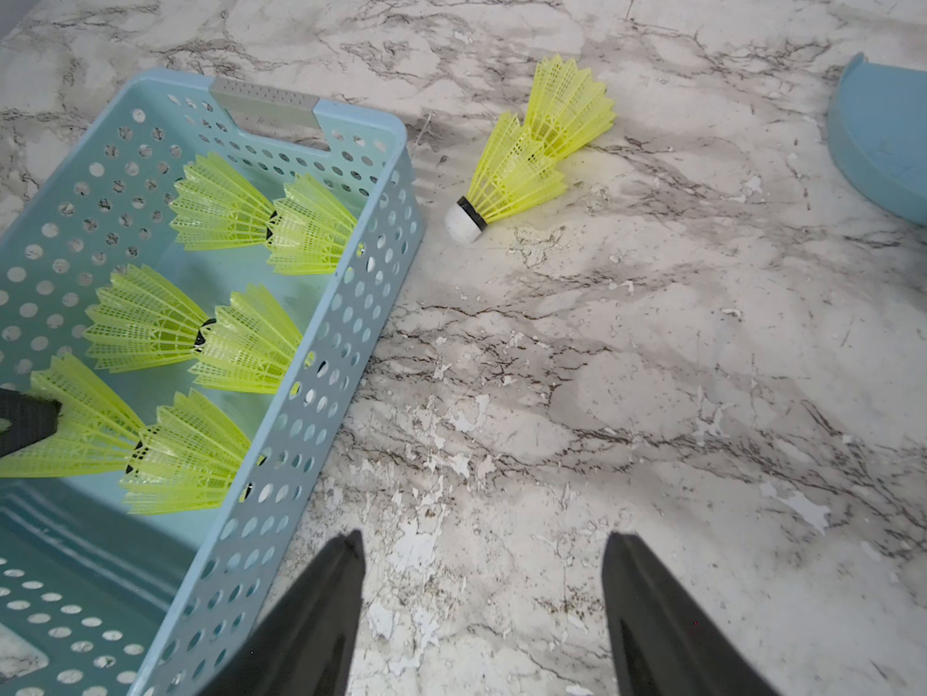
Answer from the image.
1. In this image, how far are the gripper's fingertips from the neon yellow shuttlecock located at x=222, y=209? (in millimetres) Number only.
278
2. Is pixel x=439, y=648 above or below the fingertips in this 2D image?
below
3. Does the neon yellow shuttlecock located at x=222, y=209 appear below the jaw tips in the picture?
no
